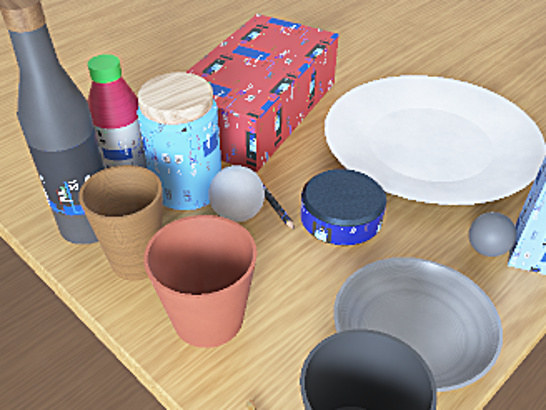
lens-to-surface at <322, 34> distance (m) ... 0.755
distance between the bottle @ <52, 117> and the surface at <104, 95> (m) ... 0.088
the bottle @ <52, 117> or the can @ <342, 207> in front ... bottle
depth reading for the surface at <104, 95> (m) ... 0.566
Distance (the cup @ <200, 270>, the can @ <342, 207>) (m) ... 0.153
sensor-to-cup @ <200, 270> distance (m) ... 0.518
